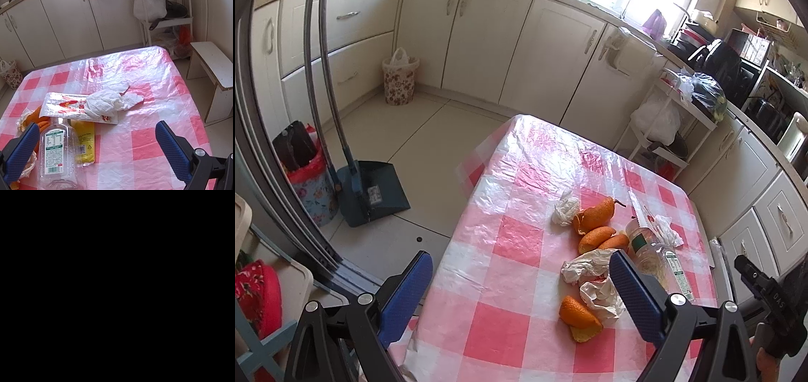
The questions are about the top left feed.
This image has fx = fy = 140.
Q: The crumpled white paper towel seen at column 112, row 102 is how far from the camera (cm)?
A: The depth is 27.3 cm.
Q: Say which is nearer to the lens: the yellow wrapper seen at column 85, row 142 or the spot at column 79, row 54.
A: The yellow wrapper seen at column 85, row 142 is closer to the camera.
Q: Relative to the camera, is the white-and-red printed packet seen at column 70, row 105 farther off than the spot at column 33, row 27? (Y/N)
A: N.
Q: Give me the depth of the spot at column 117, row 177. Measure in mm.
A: About 191 mm from the camera.
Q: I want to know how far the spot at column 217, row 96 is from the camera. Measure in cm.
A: Close to 51.3 cm.
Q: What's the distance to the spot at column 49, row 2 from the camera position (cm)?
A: The camera is 83.7 cm from the spot at column 49, row 2.
